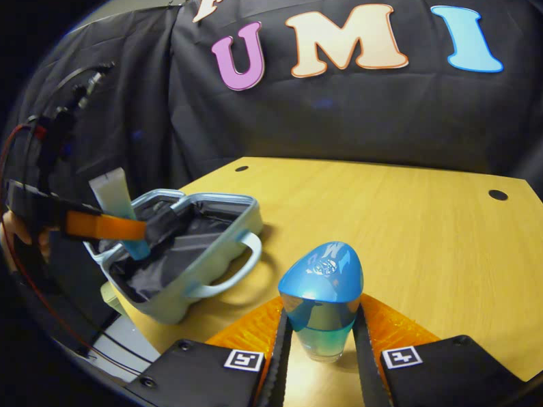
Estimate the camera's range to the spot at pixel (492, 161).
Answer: about 39.7 cm
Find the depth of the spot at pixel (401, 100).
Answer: about 49.1 cm
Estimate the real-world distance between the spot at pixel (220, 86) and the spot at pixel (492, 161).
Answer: about 106.6 cm
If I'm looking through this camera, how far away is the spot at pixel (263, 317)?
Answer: about 11.0 cm
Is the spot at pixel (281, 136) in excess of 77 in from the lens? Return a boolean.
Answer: false
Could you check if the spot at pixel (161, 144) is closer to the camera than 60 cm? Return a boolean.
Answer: false
